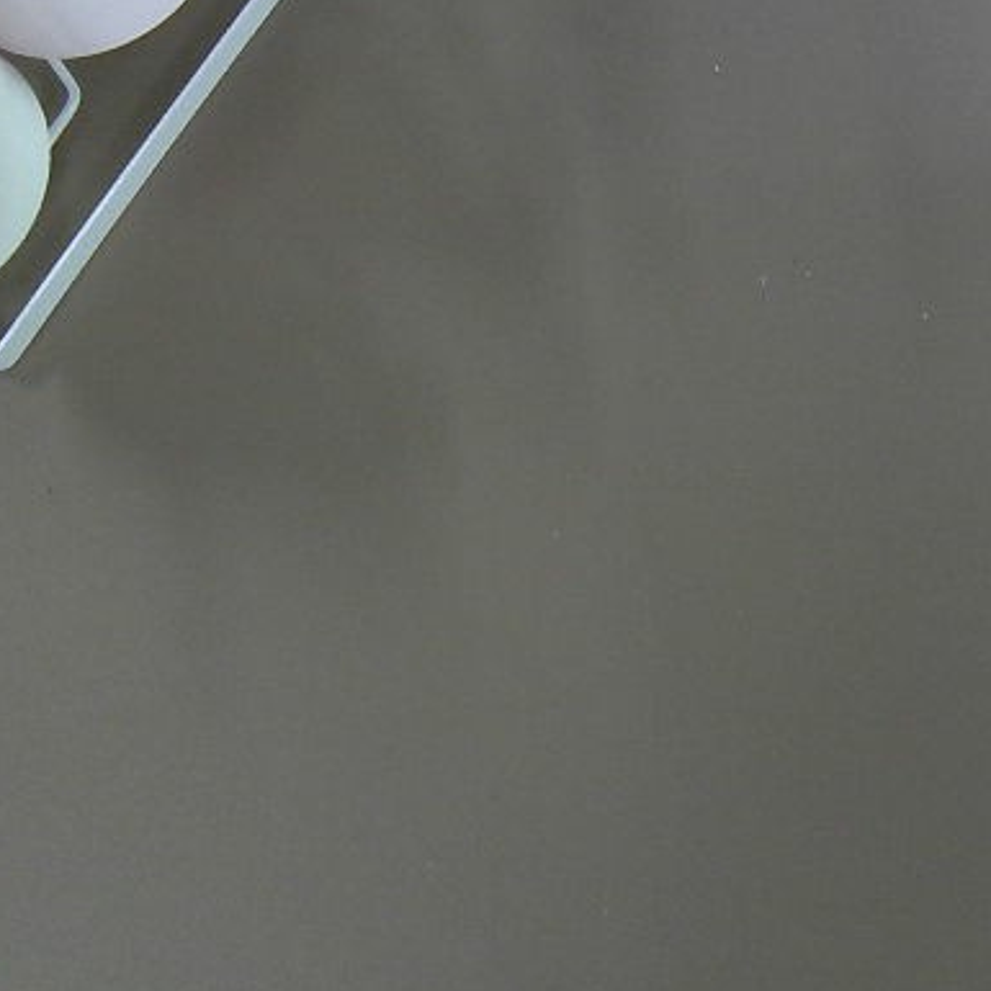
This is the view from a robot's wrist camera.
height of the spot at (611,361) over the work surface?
0.0 cm
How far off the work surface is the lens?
37.6 cm
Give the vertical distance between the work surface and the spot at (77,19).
9.5 cm
